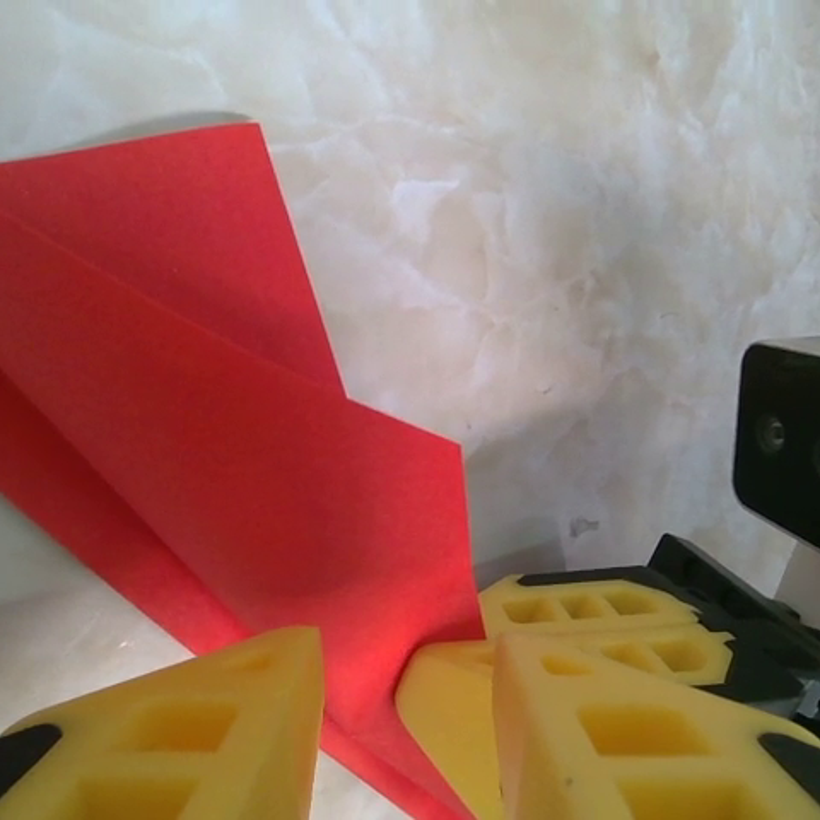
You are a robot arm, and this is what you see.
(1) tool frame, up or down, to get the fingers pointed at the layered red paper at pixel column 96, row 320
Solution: Up.
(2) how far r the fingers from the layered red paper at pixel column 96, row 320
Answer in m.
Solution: 0.07 m.
